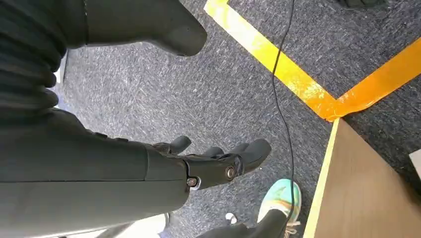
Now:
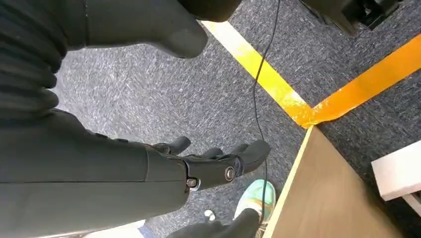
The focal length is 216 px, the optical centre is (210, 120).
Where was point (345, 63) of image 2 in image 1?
[372, 47]
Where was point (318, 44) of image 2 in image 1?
[341, 30]
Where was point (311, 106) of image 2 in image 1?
[336, 98]
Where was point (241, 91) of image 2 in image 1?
[258, 87]
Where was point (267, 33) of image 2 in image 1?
[283, 24]
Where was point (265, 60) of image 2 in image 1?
[282, 52]
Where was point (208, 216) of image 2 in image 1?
[230, 220]
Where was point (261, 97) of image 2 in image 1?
[280, 92]
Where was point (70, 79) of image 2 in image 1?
[86, 87]
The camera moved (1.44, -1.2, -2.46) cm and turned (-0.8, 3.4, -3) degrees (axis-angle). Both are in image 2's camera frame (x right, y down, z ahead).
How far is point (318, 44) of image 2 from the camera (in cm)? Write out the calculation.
In image 1: (341, 30)
Lens distortion: small
With the camera's turn undone = (341, 30) rotated by (0.8, -3.4, 3) degrees = (329, 36)
Shift in x = 329 - 318 = 11 px
Pixels from centre = 329 - 210 = 119 px
Depth = (focal length * move right - pixels from centre * move ahead) / shift = (216 * 1.44 - 119 * (-2.46)) / 11 = (311.04 - (-292.74)) / 11 = 603.78 / 11 = 54.9 cm
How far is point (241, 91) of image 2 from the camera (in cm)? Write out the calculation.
In image 1: (258, 87)
Lens distortion: small
With the camera's turn undone = (258, 87) rotated by (0.8, -3.4, 3) degrees = (247, 87)
Shift in x = 247 - 241 = 6 px, too small to triangulate
Depth ~ 69.8 cm
